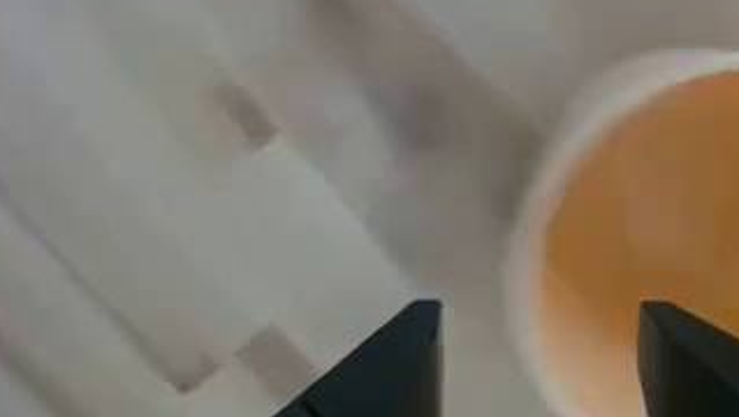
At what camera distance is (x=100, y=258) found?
0.865 ft

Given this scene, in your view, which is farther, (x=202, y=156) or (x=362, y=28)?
(x=202, y=156)

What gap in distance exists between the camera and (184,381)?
0.267m

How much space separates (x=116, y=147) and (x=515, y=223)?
0.128 meters

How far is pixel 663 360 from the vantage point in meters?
0.093

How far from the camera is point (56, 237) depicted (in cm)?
26.6

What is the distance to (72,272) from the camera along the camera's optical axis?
0.877 ft

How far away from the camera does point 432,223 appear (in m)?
0.235

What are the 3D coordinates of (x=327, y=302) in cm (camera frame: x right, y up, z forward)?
(-1.2, -3.0, 24.9)

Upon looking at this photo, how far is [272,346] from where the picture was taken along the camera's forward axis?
0.257m

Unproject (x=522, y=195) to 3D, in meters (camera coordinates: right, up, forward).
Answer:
(0.047, 0.004, 0.226)

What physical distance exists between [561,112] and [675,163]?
36mm

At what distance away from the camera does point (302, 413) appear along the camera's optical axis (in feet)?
0.236

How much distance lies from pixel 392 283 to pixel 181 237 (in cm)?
7.0

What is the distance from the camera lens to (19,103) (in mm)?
258

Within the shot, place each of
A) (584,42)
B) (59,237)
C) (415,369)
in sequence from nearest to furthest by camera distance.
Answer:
(415,369) < (584,42) < (59,237)

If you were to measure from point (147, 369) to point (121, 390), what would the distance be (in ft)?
0.042

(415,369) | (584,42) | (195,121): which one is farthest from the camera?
(195,121)

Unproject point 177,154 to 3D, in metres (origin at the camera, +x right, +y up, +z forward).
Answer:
(-0.059, 0.017, 0.249)

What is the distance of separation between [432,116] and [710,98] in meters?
0.081

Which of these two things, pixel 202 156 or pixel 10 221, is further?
pixel 10 221

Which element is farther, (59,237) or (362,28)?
(59,237)

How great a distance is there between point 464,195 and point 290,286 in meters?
0.064
